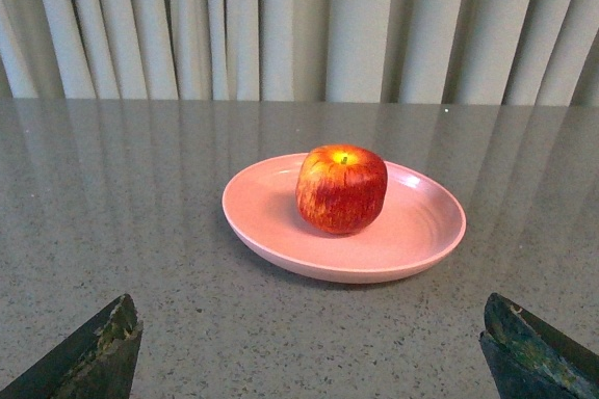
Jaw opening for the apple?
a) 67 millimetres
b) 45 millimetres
a)

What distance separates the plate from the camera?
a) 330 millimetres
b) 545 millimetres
a)

